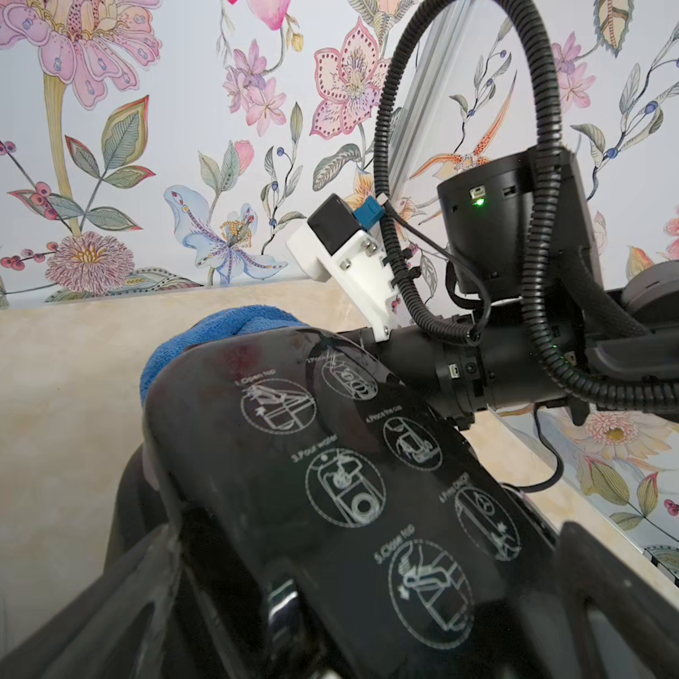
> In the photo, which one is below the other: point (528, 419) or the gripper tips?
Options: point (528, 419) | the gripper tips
the gripper tips
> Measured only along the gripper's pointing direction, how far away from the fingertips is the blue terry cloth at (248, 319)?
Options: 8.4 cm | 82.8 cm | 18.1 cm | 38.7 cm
18.1 cm
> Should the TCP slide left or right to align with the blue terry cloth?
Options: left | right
left
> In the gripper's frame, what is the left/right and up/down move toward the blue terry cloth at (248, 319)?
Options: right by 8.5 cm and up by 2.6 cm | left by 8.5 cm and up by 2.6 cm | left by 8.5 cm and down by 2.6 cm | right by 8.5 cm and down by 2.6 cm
left by 8.5 cm and down by 2.6 cm
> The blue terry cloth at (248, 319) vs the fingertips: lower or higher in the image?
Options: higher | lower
higher
